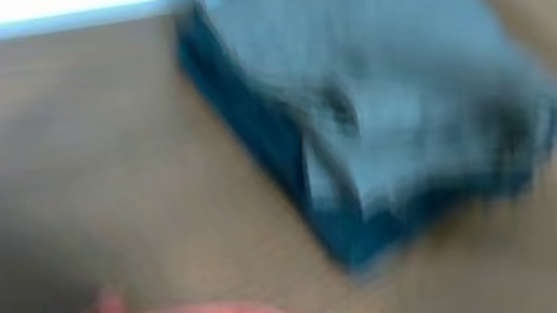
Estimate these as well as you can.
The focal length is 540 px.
larger camera distance the spot at pixel (381, 139) or the spot at pixel (292, 69): The spot at pixel (292, 69).
depth of the spot at pixel (526, 242): 0.479 m.
distance from camera to the spot at pixel (142, 67): 0.472 m.
the spot at pixel (205, 212) depth value: 0.400 m.
3D dist the spot at pixel (292, 69) to the spot at pixel (205, 212): 0.130 m.
further back: the spot at pixel (0, 260) or the spot at pixel (441, 242): The spot at pixel (441, 242).
